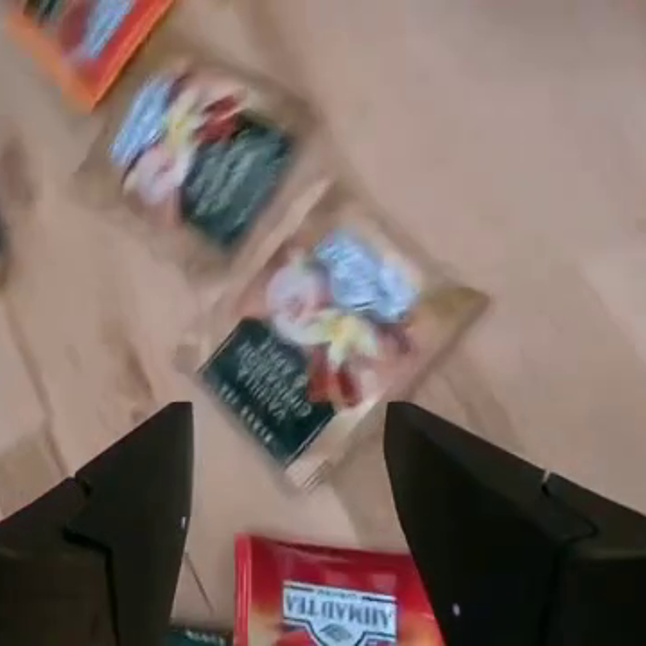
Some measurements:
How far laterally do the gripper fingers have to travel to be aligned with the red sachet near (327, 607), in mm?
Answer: right: 12 mm
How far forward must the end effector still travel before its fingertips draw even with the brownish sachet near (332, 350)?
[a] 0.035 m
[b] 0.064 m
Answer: b
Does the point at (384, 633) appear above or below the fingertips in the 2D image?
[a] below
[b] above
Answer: a
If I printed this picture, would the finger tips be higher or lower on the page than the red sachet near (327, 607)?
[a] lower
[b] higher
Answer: b
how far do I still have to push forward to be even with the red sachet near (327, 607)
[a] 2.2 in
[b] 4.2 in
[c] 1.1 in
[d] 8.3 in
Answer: c
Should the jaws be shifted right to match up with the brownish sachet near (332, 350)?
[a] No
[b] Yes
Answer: b
